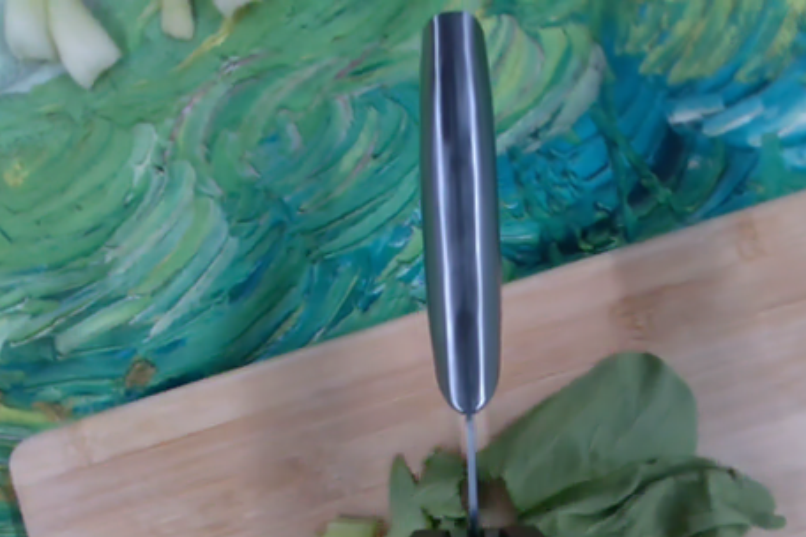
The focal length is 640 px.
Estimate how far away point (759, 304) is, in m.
0.204
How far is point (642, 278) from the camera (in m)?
0.211
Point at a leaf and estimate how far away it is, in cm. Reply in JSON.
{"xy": [614, 423], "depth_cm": 20.1}
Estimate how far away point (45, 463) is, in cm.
23.9
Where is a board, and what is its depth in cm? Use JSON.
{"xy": [182, 491], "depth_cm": 23.0}
